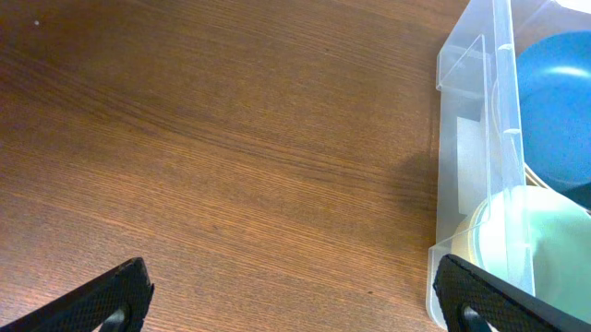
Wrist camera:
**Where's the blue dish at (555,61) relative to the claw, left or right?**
Right.

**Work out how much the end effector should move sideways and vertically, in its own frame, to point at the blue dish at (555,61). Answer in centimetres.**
Right by 29.6 centimetres and up by 3.1 centimetres.

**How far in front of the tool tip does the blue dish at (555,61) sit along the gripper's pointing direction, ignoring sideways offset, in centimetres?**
About 28.9 centimetres.

